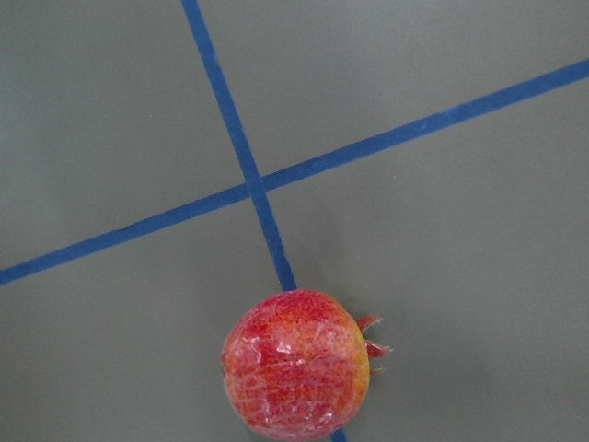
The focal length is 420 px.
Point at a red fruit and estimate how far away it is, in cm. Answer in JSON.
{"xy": [295, 356], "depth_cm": 20.1}
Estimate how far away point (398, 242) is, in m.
0.258
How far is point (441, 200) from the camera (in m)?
0.253
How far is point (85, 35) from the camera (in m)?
0.285
